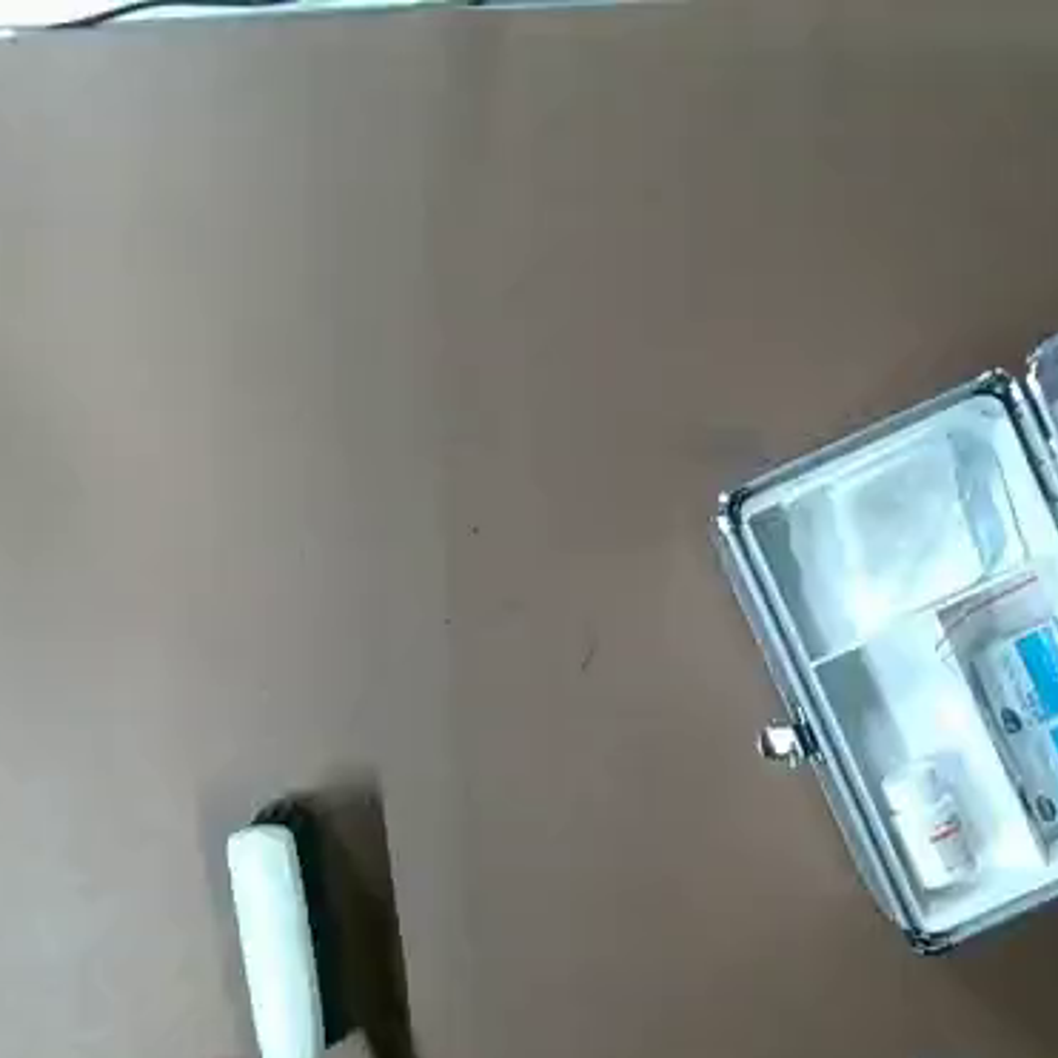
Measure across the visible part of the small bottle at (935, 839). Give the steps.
Physical size ~ 6.2 cm
Edge pixels: (904, 769), (955, 883)
Apparent size = sqrt((955 - 904)**2 + (883 - 769)**2) = 125 px
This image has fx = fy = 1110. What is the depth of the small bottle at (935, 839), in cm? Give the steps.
Depth = focal length * physical size / apparent size = 1110 * 6.2 / 125 = 55.1 cm
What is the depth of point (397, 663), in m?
0.656
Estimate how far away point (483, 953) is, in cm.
66.3
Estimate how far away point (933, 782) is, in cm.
55.7
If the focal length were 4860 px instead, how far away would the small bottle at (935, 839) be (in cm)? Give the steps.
Depth = focal length * physical size / apparent size = 4860 * 6.2 / 125 = 241.1 cm
